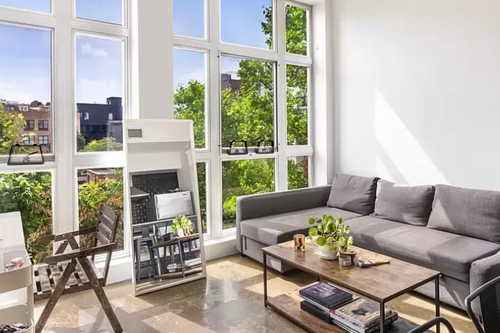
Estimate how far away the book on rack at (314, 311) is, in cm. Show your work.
Edge pixels: (300, 302), (332, 319)
Actual size ≈ 28.1 cm
Apparent size = √((332 - 300)² + (319 - 302)²) = 36 px
Focal length ≈ 380 px
Depth = focal length · actual size / apparent size = 380 · 28.1 / 36 = 296.6 cm
